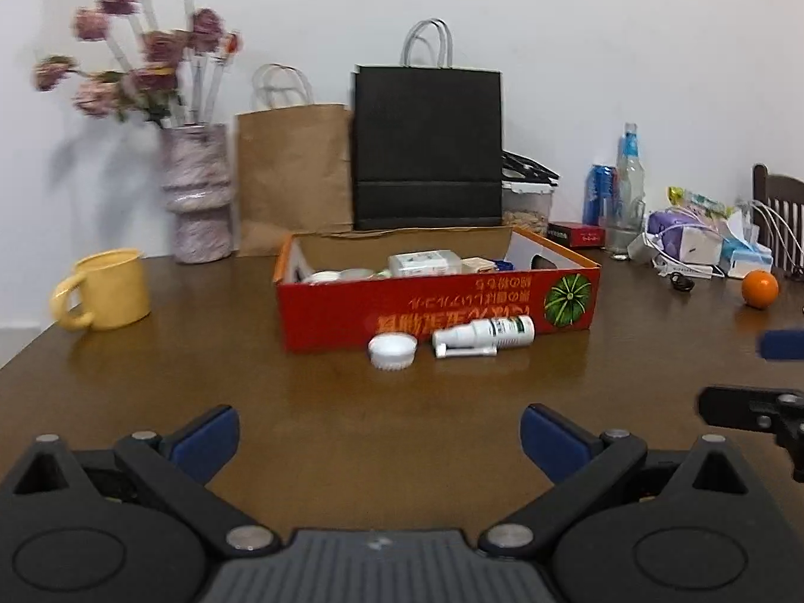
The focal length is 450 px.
Grasp planning: width of the white spray bottle? -> 34 millimeters
What's farther from the viewpoint: the brown paper bag @ (295, 175) or the red cardboard box? -> the brown paper bag
Distance of the black bag @ (427, 149) relative to the yellow mug @ (105, 290)? -> 540 millimeters
Compute the norm of the vector from the orange @ (759, 288) to the red cardboard box @ (438, 306). -> 516 millimeters
Am I right that the white round cap is wider than 20 millimeters? -> yep
The yellow mug or the white round cap, which one's closer? -> the white round cap
